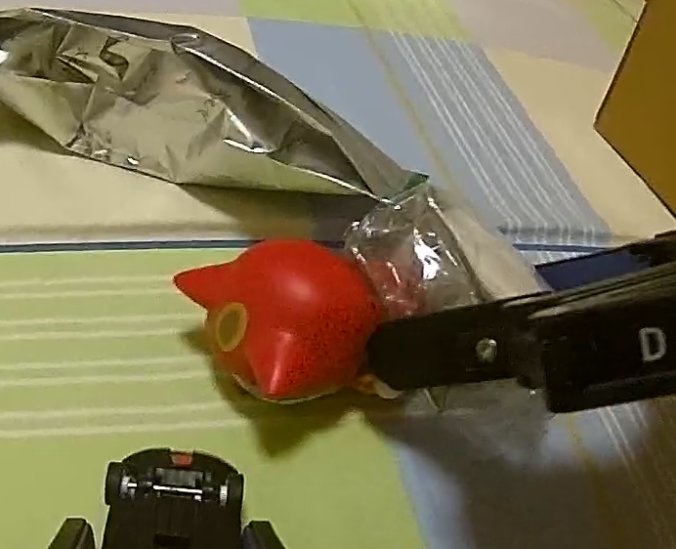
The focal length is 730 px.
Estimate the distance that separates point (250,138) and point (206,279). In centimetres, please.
5.7 cm
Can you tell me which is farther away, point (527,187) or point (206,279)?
Point (527,187)
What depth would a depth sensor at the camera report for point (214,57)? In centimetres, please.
22.5 cm
